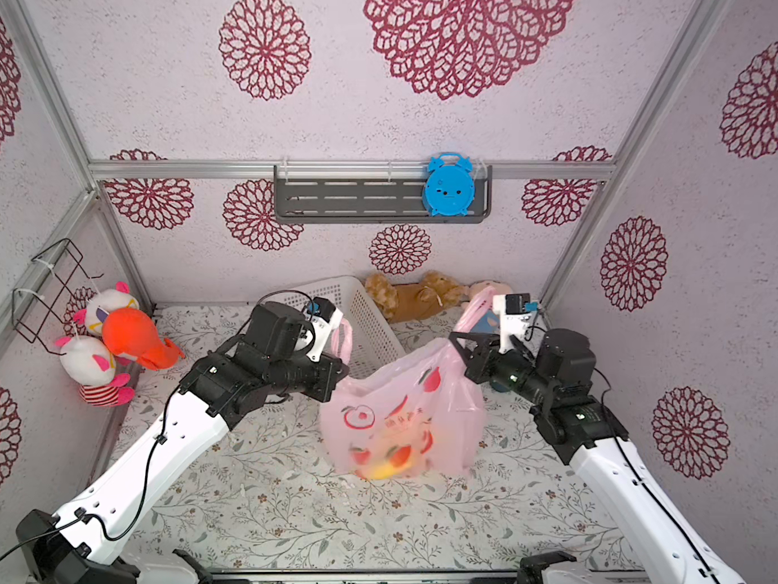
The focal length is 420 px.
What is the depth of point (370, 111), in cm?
86.8
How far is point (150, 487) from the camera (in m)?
0.415
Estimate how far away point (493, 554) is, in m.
0.808
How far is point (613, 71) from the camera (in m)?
0.819
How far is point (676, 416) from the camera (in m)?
0.823
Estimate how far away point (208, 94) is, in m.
0.844
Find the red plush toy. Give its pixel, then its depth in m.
(136, 334), 0.888 m
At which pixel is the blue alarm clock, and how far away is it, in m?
(449, 191), 0.916 m
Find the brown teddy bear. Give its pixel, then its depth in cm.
(437, 291), 113.6 cm
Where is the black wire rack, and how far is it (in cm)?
(35, 311), 76.9 cm
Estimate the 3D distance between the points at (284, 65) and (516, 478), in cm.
96.6
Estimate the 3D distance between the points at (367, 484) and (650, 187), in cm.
86.2
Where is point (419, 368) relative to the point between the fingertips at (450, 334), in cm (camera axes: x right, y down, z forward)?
-5.1, 6.0, 0.8
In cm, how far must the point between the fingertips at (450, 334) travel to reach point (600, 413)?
25.9
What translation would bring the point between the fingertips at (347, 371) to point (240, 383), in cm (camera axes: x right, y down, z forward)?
-13.2, -0.1, -22.9
